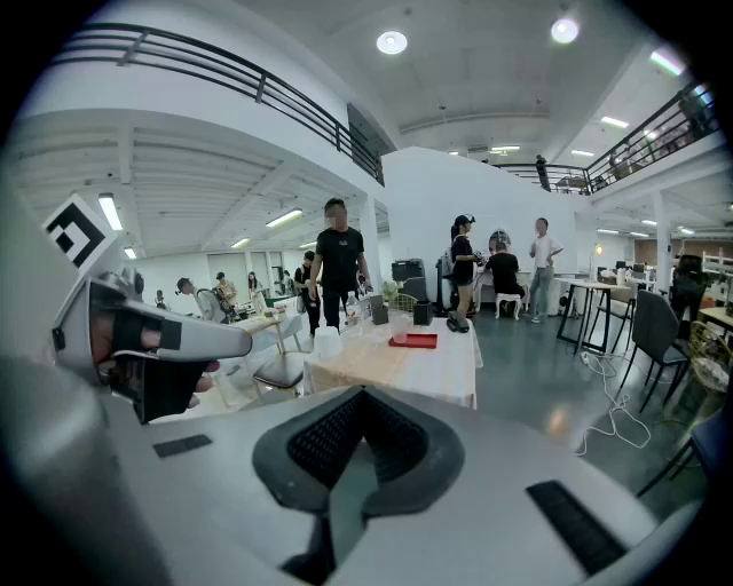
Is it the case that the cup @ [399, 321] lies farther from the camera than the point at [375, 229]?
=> no
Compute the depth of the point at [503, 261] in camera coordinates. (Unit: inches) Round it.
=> 91
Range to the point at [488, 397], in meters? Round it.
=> 1.05
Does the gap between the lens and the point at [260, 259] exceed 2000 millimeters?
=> yes
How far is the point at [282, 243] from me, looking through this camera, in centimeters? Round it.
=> 452
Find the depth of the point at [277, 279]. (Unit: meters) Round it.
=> 4.53
